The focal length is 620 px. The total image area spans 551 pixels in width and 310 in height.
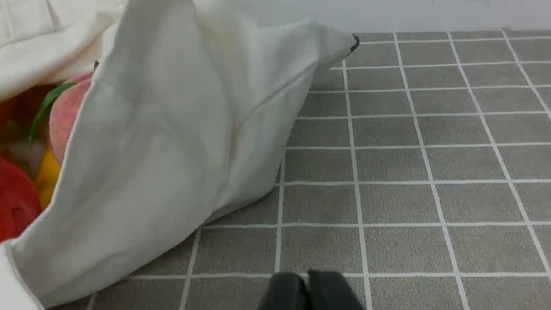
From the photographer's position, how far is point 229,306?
32.5 cm

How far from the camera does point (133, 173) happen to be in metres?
0.299

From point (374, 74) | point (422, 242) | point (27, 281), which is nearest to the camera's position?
point (27, 281)

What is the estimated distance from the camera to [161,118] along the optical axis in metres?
0.309

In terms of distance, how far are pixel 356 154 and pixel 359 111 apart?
0.179 feet

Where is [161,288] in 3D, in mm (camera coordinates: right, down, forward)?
(-62, 73, 338)

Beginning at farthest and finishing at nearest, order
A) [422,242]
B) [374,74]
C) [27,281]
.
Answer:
[374,74] → [422,242] → [27,281]

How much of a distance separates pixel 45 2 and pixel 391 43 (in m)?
0.300

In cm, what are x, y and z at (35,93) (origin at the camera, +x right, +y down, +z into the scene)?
(-14.5, -3.8, 37.8)

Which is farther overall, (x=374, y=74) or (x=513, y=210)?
(x=374, y=74)

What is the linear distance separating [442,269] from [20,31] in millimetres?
272

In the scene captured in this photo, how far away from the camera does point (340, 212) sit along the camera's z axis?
376 millimetres

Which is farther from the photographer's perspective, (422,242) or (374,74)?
(374,74)

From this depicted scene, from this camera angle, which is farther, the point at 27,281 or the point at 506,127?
the point at 506,127

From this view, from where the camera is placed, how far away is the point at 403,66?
0.516m

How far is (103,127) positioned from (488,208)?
0.229 meters

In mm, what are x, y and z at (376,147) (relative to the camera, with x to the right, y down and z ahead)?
(70, -5, 426)

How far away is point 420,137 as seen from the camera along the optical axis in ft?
1.416

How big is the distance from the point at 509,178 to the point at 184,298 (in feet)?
0.703

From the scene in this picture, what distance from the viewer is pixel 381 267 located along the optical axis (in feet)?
1.108

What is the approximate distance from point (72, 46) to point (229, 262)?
0.150 m

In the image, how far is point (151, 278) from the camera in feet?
1.127

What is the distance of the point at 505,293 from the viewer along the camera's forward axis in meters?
0.317
